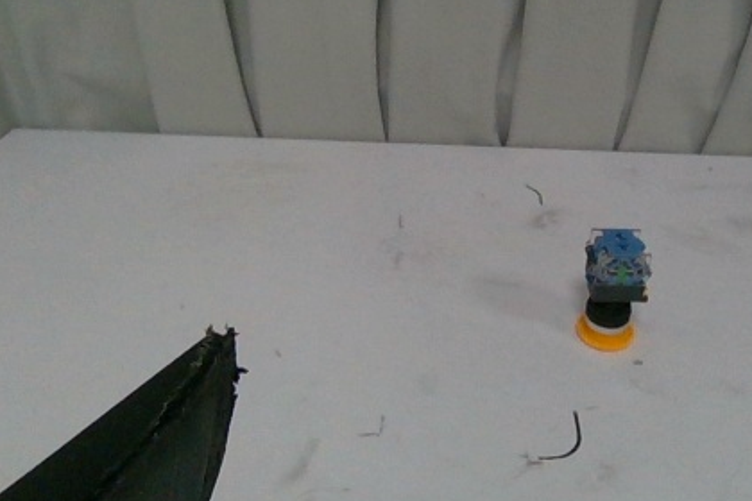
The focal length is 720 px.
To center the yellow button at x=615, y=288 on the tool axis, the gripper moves 89 mm right and 203 mm down.
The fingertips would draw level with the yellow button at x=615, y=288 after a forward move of 272 mm.
